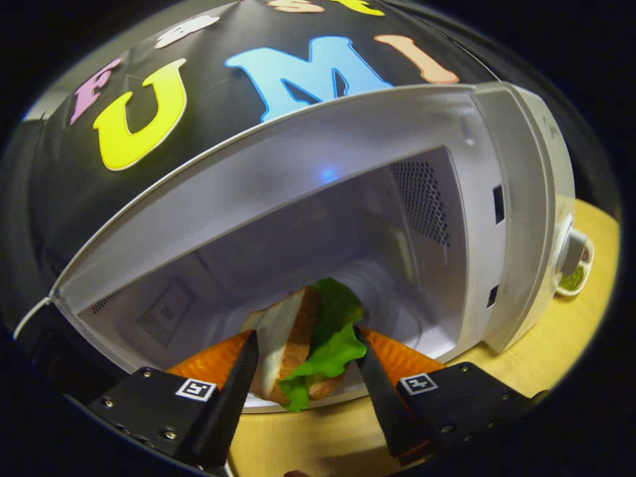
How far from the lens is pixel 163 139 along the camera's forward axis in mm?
304

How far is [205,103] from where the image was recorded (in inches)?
12.14

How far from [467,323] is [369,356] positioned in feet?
0.291

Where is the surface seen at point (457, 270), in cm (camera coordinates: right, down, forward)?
(8.9, 2.2, 11.2)

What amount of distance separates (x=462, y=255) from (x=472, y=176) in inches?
2.00

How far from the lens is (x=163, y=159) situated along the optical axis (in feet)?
1.057

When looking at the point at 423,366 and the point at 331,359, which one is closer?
the point at 423,366

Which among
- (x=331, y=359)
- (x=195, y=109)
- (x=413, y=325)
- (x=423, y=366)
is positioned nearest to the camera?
(x=423, y=366)

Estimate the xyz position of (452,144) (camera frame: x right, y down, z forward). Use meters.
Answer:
(0.060, -0.047, 0.072)

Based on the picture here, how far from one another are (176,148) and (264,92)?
22.1 cm

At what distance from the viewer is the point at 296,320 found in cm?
12.0

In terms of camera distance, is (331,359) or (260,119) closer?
(331,359)

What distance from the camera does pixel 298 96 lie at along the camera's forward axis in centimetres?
34.2

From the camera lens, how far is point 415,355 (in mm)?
88

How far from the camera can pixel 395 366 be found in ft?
0.264

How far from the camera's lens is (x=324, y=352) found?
0.108 meters

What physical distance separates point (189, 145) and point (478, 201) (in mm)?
457
